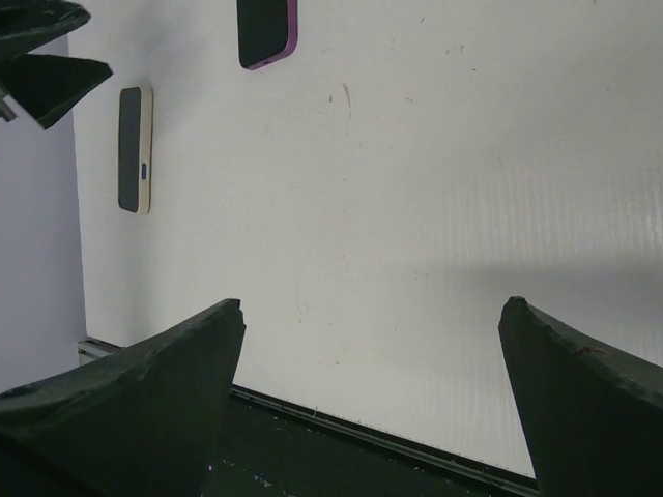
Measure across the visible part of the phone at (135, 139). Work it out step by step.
Physical span ~ 14.6 cm
Edges: (134, 212), (136, 87)
Span in pixels = sqrt((136 - 134)**2 + (212 - 87)**2) = 125 px
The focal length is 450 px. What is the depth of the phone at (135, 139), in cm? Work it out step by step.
Depth = focal length * physical span / span in pixels = 450 * 14.6 / 125 = 52.6 cm
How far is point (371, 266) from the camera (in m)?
0.30
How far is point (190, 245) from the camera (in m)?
0.47
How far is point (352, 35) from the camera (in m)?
0.30
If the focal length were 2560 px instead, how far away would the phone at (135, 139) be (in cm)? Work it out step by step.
Depth = focal length * physical span / span in pixels = 2560 * 14.6 / 125 = 299.0 cm
